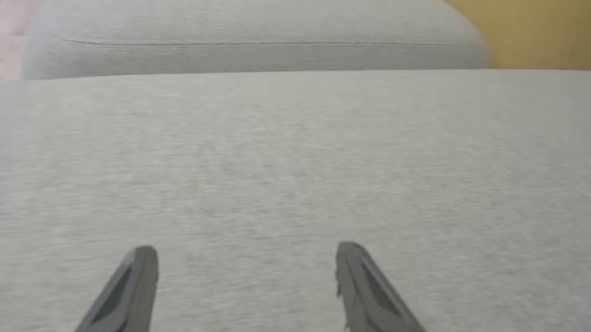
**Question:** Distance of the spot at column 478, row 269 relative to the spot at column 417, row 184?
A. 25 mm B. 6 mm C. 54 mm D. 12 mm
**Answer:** C. 54 mm

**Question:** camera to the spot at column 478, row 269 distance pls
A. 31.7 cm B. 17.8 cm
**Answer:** B. 17.8 cm

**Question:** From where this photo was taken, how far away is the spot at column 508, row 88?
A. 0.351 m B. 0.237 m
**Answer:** A. 0.351 m

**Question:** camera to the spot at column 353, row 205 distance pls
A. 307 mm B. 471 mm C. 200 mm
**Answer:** C. 200 mm

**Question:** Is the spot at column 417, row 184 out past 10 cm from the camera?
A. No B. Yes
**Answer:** B. Yes

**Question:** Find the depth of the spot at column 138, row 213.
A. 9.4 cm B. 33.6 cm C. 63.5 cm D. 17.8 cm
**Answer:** D. 17.8 cm

